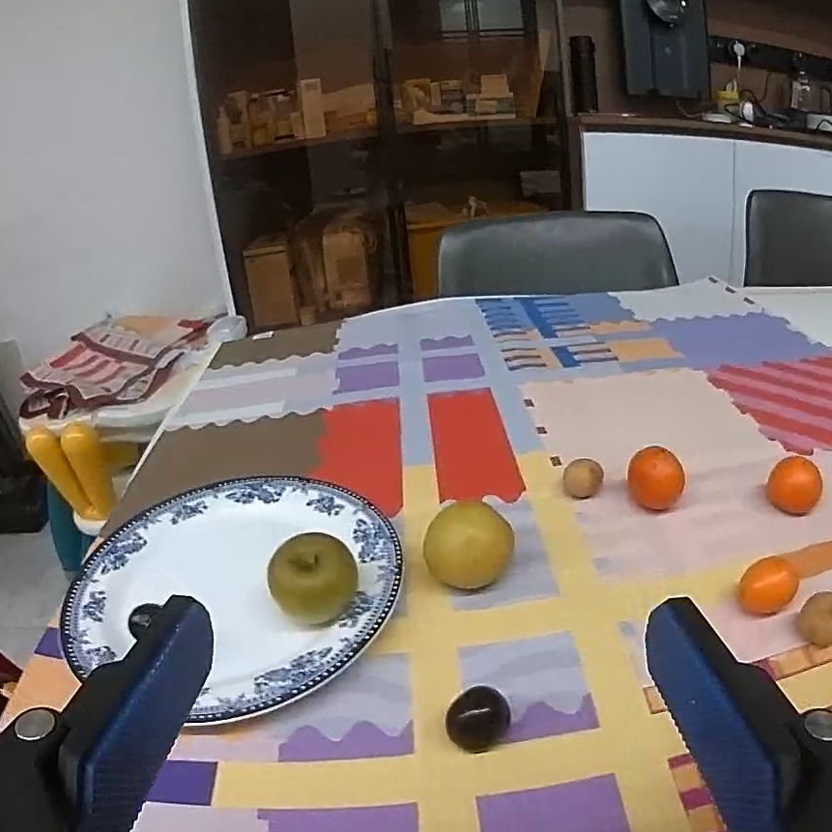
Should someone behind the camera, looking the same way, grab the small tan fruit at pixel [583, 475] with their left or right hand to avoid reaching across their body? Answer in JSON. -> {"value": "right"}
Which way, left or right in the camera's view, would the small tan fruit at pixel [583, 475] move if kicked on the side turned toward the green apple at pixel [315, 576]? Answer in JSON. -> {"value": "right"}
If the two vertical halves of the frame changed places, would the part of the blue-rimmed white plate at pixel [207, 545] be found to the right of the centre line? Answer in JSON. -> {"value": "yes"}
